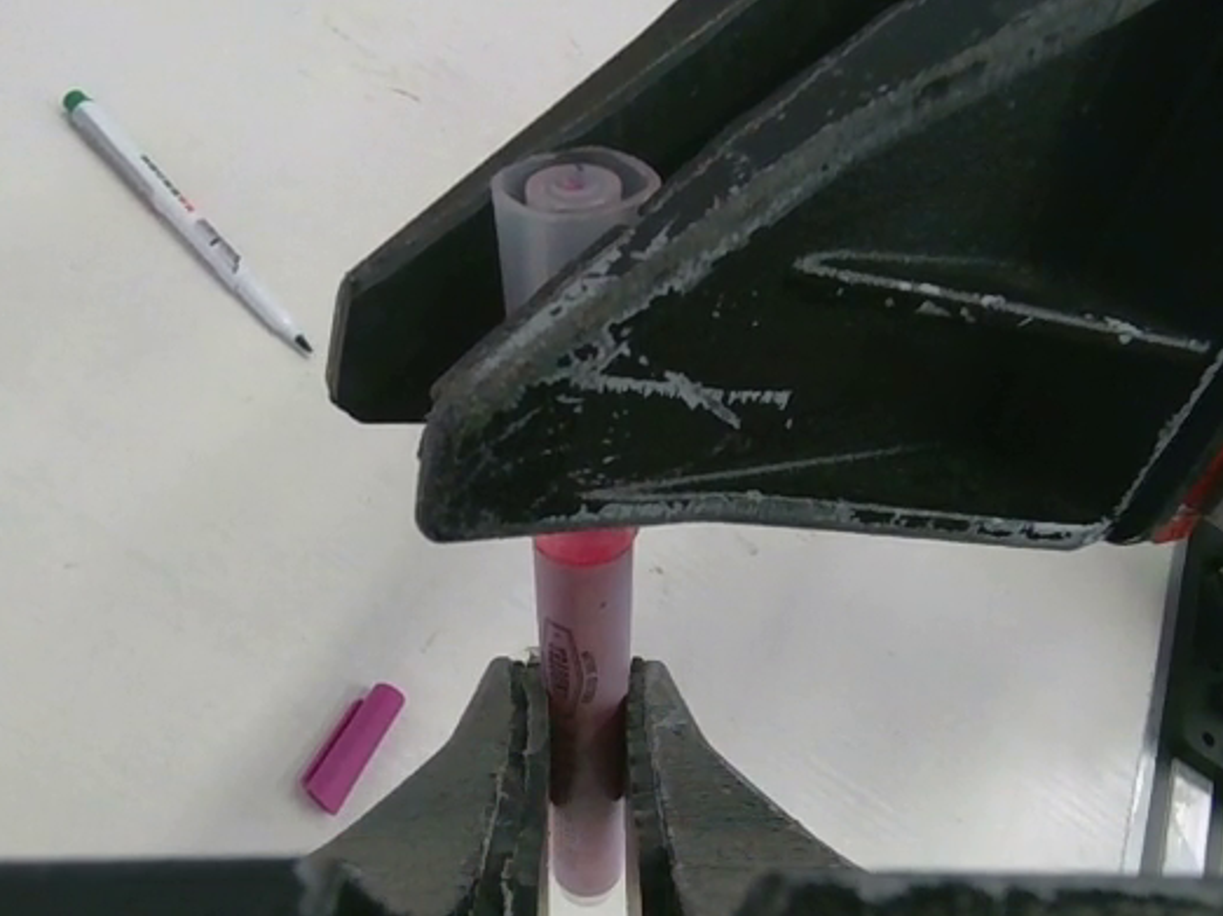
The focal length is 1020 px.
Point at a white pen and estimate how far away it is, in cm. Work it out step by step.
Pixel: (92, 118)
Opposite edges: (66, 94), (310, 350)
Size in pixels = sqrt((310 - 66)^2 + (350 - 94)^2) = 354 px
Physical size ≈ 13.5 cm
Depth = focal length * physical size / size in pixels = 1020 * 13.5 / 354 = 38.9 cm
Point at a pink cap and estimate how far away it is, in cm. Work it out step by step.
Pixel: (333, 771)
Opposite edges: (316, 800), (386, 686)
Size in pixels = sqrt((386 - 316)^2 + (800 - 686)^2) = 134 px
Physical size ≈ 3.9 cm
Depth = focal length * physical size / size in pixels = 1020 * 3.9 / 134 = 29.7 cm
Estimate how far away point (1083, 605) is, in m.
0.449
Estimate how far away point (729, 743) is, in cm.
35.5
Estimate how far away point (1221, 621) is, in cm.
46.2
